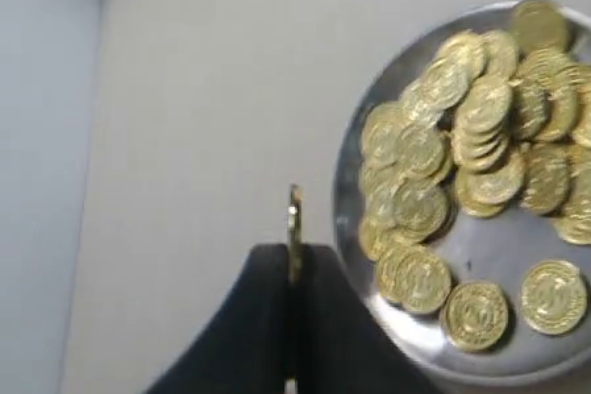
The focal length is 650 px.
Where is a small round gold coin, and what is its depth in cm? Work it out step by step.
Location: (553, 290)
Edges: (554, 260), (554, 335)
Apparent size = 335 - 260 = 75 px
True size ≈ 3.4 cm
Depth = focal length · true size / apparent size = 650 · 3.4 / 75 = 29.5 cm
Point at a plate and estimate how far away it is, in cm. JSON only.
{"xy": [495, 248], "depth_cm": 33.2}
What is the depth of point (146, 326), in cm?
55.6
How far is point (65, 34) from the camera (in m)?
0.780
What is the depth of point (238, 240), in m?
0.497
